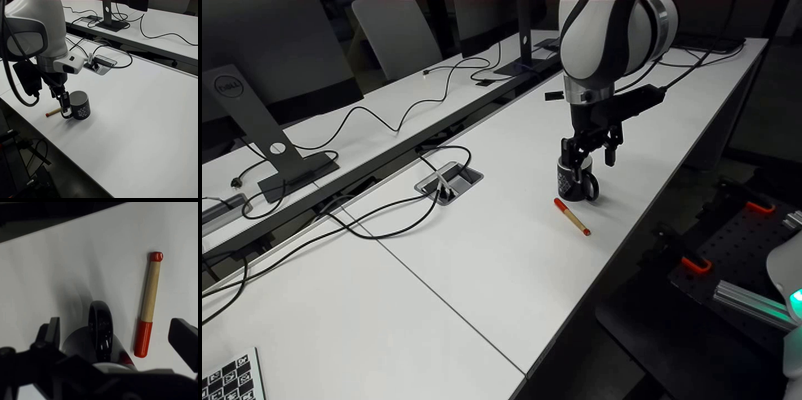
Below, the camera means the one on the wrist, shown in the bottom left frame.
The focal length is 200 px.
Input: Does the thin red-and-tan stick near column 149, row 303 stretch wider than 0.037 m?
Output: nope
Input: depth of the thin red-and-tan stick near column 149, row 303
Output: 26.3 cm
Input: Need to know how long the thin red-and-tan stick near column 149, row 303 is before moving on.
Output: 14.0 cm
